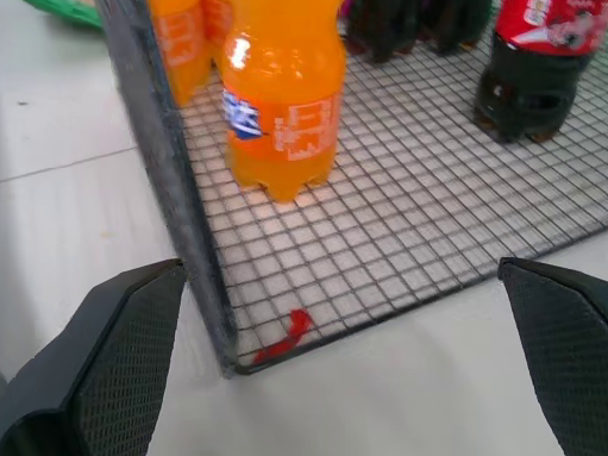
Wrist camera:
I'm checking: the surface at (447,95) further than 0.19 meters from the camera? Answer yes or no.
Yes.
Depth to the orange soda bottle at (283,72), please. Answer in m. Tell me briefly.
It's 0.212 meters away.
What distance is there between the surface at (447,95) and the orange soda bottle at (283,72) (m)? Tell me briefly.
Looks like 0.193 meters.
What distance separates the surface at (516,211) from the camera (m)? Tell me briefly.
Roughly 0.273 meters from the viewpoint.
